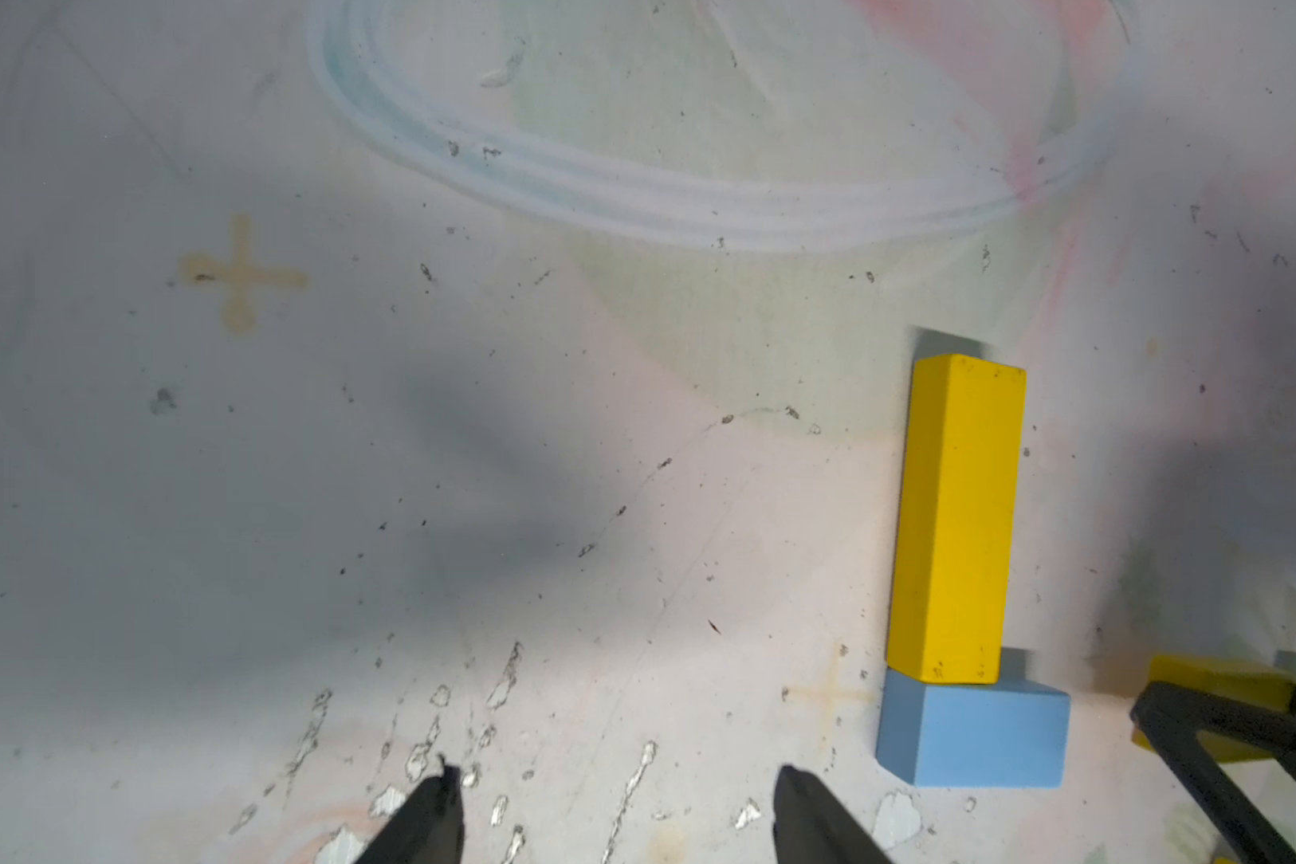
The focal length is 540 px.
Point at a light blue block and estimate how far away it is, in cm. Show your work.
Location: (961, 735)
Opposite edges: (972, 787), (973, 685)
Size in the image = √((973 − 972)² + (787 − 685)²) = 102 px
Physical size ≈ 2.9 cm
Depth = focal length × physical size ÷ size in the image = 540 × 2.9 ÷ 102 = 15.4 cm
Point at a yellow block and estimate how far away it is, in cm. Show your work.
Location: (966, 393)
Opposite edges: (900, 514), (1012, 525)
Size in the image = √((1012 − 900)² + (525 − 514)²) = 113 px
Physical size ≈ 3.3 cm
Depth = focal length × physical size ÷ size in the image = 540 × 3.3 ÷ 113 = 15.8 cm
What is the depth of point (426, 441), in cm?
12.9
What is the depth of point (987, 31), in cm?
17.3
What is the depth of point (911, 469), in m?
0.163
